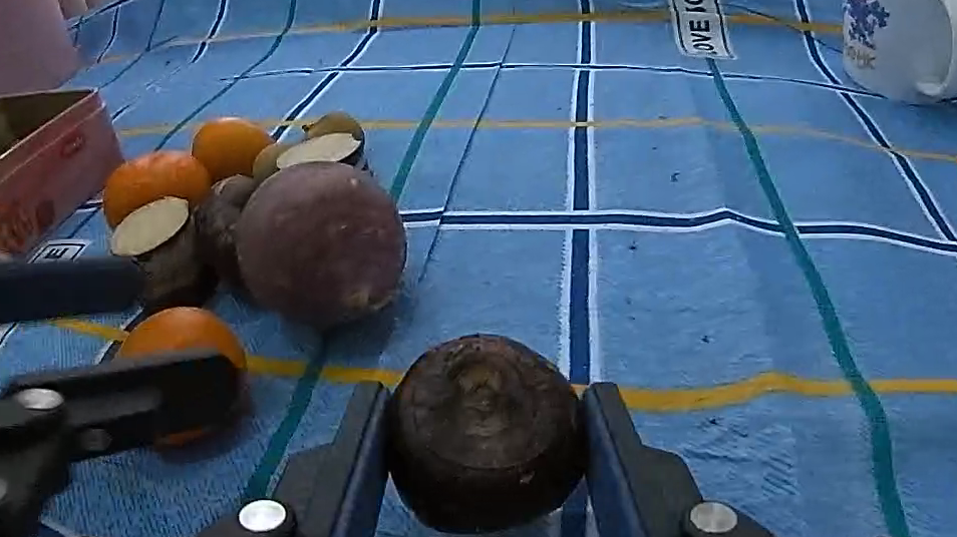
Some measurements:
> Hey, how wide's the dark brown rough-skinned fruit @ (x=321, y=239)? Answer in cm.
Around 4.8 cm, I'd say.
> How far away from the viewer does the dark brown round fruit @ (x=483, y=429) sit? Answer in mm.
It's 105 mm away.
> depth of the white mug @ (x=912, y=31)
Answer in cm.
I'd estimate 26.5 cm.
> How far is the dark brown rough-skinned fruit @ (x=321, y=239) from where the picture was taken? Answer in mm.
The depth is 160 mm.
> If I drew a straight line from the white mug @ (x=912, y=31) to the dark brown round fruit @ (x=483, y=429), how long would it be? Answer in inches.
That's roughly 12.7 in.
